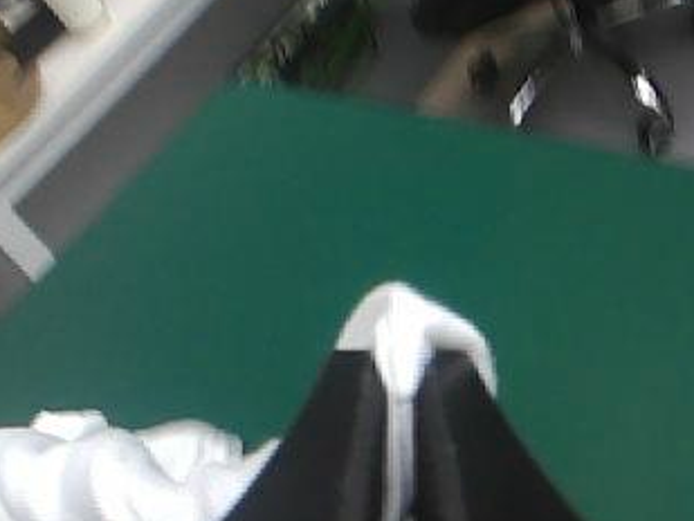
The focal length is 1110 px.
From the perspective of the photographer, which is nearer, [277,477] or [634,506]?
[277,477]

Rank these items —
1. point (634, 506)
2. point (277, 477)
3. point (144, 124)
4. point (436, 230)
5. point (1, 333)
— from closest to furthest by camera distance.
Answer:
point (277, 477)
point (634, 506)
point (436, 230)
point (1, 333)
point (144, 124)

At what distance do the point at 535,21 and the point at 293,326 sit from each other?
1.67 metres

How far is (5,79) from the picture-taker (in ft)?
6.54

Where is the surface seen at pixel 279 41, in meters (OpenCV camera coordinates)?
(-0.172, -0.555, 2.777)

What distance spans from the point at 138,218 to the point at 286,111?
0.538 ft

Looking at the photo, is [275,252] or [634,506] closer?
[634,506]

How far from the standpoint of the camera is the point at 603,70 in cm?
214.7

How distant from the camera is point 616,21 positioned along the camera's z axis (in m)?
2.11

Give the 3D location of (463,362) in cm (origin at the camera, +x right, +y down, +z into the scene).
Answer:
(1.2, 1.0, 11.5)

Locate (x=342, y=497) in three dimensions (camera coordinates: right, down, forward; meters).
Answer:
(0.000, 0.018, 0.090)

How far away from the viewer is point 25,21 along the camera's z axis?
2014 millimetres

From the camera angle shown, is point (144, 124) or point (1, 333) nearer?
point (1, 333)

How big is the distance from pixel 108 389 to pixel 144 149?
182.6 cm

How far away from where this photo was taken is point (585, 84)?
2149 millimetres

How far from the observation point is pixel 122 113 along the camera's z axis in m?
2.55

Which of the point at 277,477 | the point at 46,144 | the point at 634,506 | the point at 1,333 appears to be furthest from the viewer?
the point at 46,144

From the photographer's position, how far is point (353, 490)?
91 millimetres

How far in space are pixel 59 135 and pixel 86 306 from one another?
0.99 meters

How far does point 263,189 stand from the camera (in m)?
0.94

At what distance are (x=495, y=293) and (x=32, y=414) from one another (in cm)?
38.0

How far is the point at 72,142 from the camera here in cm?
189.0

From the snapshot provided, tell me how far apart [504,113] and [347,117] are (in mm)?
1316
